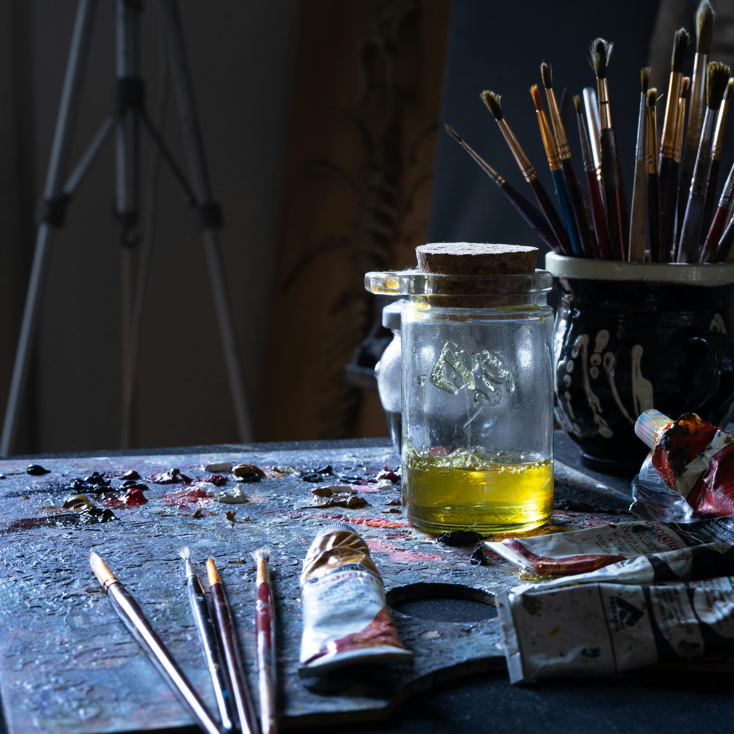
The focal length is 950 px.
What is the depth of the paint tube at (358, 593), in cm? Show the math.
Opposite edges: (332, 526), (332, 670)
True size across the view ≈ 6.5 cm
Apparent size = 670 − 526 = 144 px
Depth = focal length × true size / apparent size = 950 × 6.5 / 144 = 42.9 cm
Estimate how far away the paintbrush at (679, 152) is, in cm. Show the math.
Opposite edges: (686, 76), (673, 250)
True size across the view ≈ 14.0 cm
Apparent size = √((686 − 673)² + (250 − 76)²) = 174 px
Depth = focal length × true size / apparent size = 950 × 14.0 / 174 = 76.4 cm
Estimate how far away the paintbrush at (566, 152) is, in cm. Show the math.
Opposite edges: (543, 63), (592, 258)
True size across the view ≈ 15.7 cm
Apparent size = √((592 − 543)² + (258 − 63)²) = 201 px
Depth = focal length × true size / apparent size = 950 × 15.7 / 201 = 74.2 cm
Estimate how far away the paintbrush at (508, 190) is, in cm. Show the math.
Opposite edges: (447, 124), (559, 251)
True size across the view ≈ 13.7 cm
Apparent size = √((559 − 447)² + (251 − 124)²) = 169 px
Depth = focal length × true size / apparent size = 950 × 13.7 / 169 = 77.0 cm
